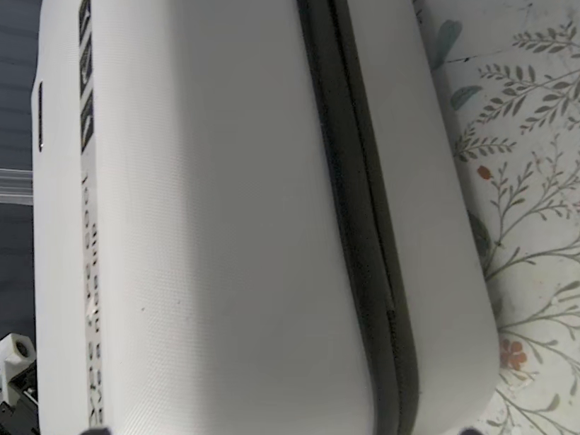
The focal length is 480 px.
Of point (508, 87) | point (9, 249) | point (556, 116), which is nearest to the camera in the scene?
point (556, 116)

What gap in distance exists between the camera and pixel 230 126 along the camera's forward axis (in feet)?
0.623

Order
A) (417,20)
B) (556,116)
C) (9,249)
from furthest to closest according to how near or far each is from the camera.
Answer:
1. (9,249)
2. (417,20)
3. (556,116)

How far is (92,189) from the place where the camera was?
8.39 inches

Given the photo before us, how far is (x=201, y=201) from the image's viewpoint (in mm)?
178

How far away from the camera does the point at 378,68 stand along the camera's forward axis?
0.253 metres

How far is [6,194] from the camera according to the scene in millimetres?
850

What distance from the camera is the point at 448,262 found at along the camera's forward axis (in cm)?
24.2

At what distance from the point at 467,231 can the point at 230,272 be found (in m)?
0.146

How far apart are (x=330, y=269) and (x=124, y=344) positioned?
82 millimetres

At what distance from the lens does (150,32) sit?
19.1 centimetres

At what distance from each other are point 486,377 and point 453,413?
2.7cm

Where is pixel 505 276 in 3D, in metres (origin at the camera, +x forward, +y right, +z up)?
(0.273, 0.121, -0.030)

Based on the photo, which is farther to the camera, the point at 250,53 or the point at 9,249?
the point at 9,249

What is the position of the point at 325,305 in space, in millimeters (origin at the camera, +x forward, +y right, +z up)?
(190, 14, -32)

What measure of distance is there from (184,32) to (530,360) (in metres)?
0.233

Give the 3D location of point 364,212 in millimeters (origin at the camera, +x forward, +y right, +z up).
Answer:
(209, 32, 3)

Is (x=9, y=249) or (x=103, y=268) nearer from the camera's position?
(x=103, y=268)

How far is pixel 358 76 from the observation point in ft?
0.778

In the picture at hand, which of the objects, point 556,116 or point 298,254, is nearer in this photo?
point 298,254

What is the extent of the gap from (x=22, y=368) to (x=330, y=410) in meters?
0.407

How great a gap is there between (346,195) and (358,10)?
0.111 metres

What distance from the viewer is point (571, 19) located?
24.0 cm
